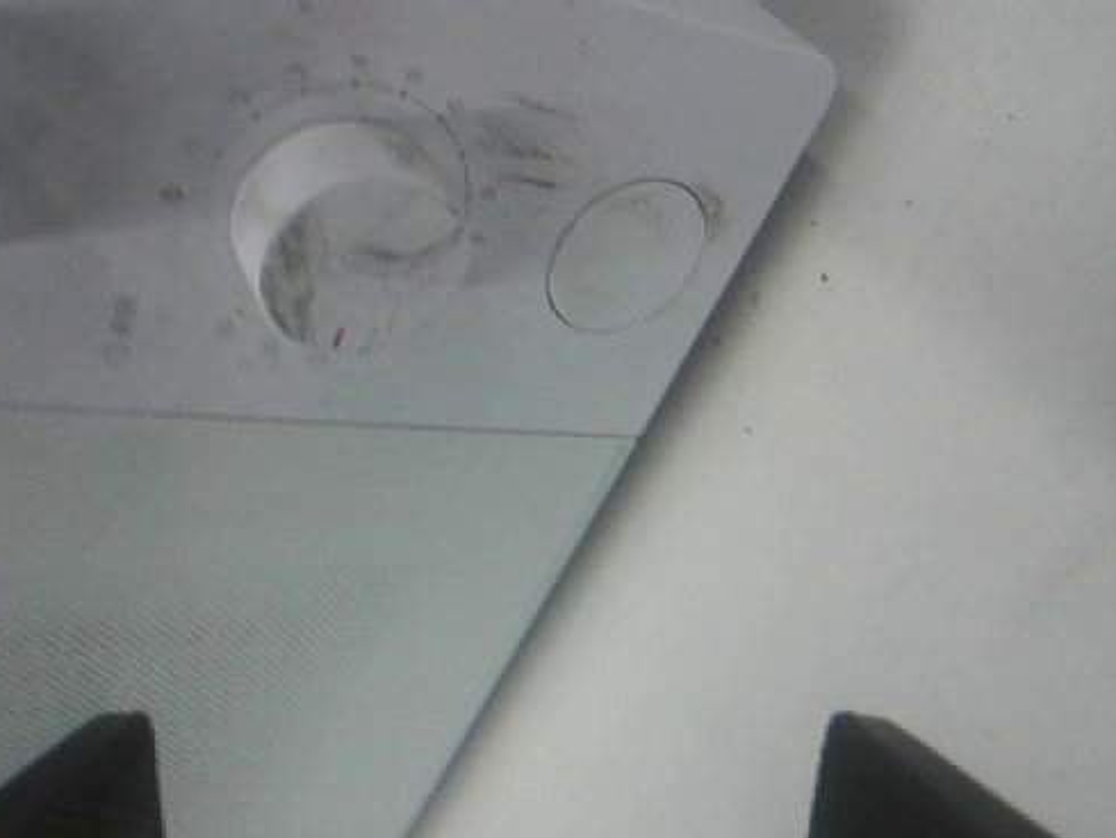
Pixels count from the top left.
Operator: the depth at the round button near 632,249 (inches)? No need to be exact. Return JSON.
Robot: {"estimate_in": 9}
Operator: Could a parallel gripper set to 2 inches close around the round button near 632,249? Return JSON.
Robot: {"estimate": true}
